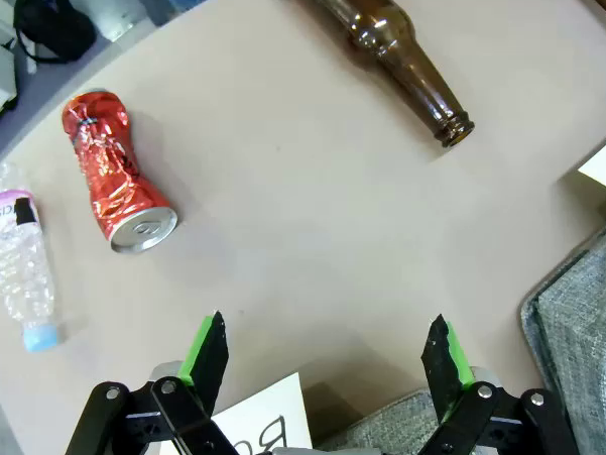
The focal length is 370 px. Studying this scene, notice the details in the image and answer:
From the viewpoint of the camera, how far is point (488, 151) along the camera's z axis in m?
0.232

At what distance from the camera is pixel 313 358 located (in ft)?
0.771

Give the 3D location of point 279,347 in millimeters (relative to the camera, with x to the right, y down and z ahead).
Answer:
(-16, 81, 239)

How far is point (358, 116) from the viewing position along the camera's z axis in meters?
0.249

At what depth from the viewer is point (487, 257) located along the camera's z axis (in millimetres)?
225

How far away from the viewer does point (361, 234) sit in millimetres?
240

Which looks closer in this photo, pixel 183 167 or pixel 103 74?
pixel 183 167

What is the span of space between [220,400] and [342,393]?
0.291 feet

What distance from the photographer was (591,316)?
144mm

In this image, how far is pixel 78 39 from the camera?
1.359 meters

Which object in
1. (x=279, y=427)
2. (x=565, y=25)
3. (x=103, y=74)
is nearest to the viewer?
(x=279, y=427)

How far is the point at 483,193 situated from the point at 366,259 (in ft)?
0.309

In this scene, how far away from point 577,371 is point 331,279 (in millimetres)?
164

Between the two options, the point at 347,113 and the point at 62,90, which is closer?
the point at 347,113

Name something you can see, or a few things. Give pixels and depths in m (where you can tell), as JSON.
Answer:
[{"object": "counter", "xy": [309, 193], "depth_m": 0.248}, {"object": "red can", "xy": [118, 184], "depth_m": 0.224}, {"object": "crinkled clear plastic bottle", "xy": [21, 253]}]

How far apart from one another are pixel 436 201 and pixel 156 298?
213 millimetres

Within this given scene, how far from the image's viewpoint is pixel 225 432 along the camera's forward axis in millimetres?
207

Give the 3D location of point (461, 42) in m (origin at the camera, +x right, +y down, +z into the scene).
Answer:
(0.124, -0.146, 0.244)
